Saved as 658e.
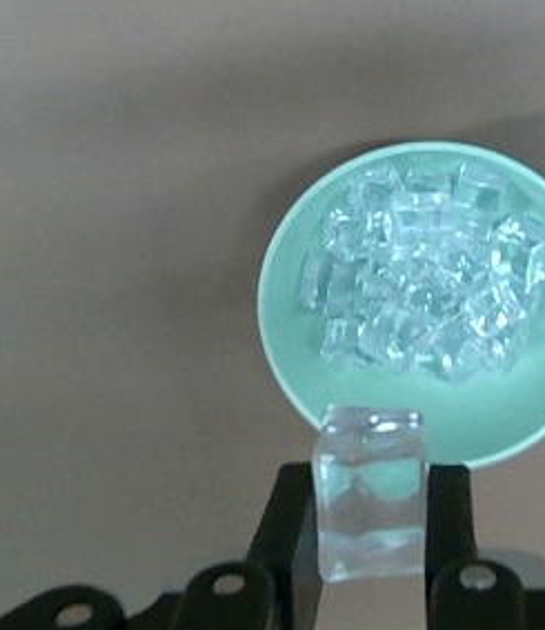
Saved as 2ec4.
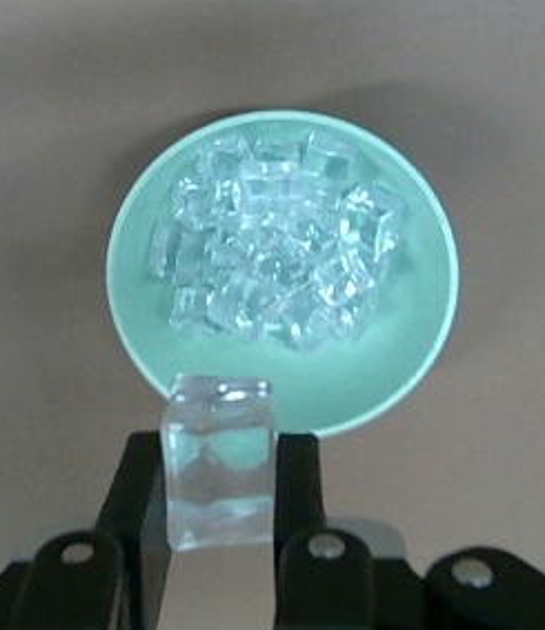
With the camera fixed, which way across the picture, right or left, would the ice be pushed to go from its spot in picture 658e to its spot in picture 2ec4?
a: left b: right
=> a
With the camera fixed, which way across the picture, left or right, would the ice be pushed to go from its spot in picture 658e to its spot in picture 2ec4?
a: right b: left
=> b
